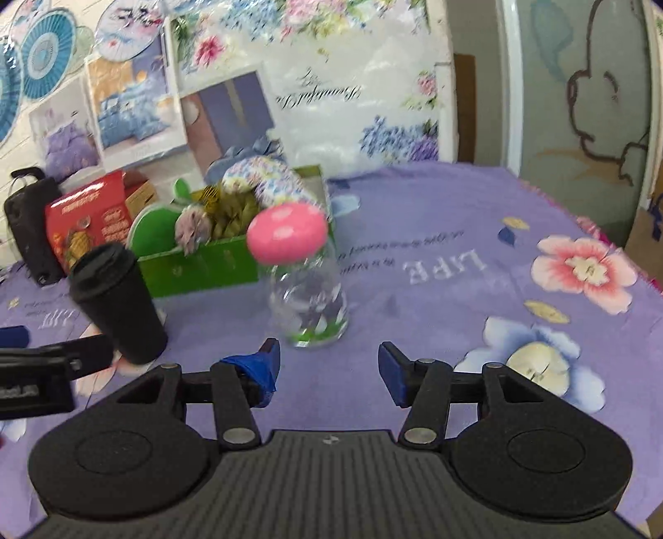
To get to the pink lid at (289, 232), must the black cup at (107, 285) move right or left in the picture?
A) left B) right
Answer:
B
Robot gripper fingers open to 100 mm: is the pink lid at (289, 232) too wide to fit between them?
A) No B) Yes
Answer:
A
